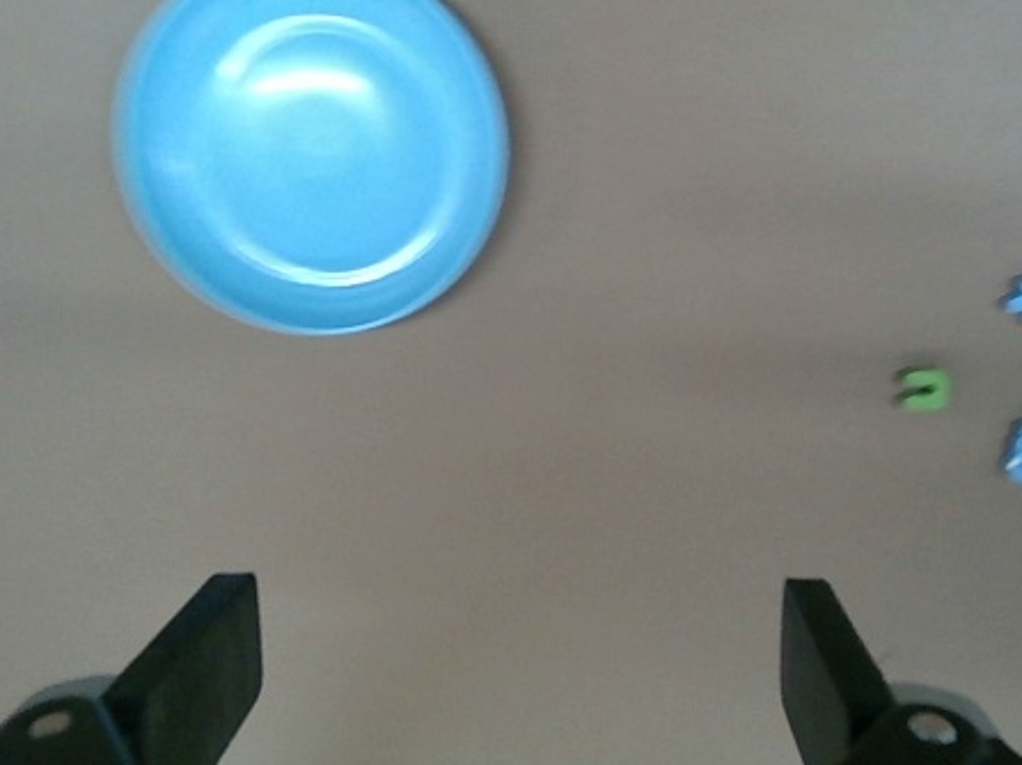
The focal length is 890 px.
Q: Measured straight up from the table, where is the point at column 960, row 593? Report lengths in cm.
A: 0.0
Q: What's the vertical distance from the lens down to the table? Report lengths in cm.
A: 49.1
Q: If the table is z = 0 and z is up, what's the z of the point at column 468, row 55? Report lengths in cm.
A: 2.1
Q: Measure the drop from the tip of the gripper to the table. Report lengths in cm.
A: 34.3
